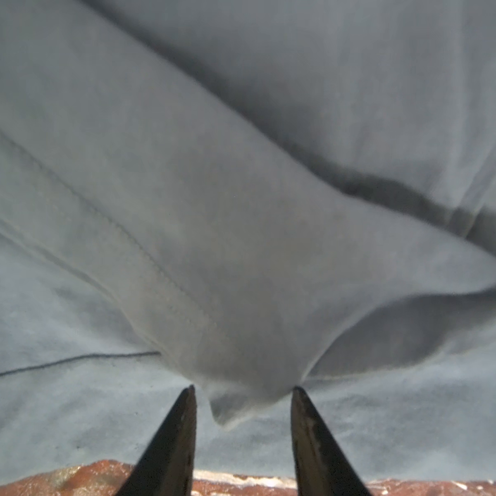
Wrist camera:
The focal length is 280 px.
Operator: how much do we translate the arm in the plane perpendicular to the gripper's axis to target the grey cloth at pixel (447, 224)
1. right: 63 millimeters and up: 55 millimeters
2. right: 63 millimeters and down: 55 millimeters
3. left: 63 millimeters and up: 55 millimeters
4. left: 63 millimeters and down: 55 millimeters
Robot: 1. right: 63 millimeters and up: 55 millimeters
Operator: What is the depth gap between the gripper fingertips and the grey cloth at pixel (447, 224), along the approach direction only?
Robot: 17 millimeters.
